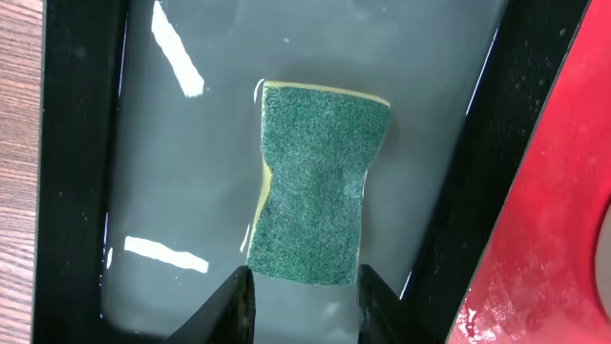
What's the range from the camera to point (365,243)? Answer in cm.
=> 17.3 centimeters
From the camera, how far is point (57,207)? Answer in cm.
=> 13.1 centimeters
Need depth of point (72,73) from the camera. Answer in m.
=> 0.121 meters
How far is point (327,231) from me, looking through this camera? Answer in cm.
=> 14.0 centimeters
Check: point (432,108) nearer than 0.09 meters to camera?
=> no
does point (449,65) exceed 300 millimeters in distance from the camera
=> no
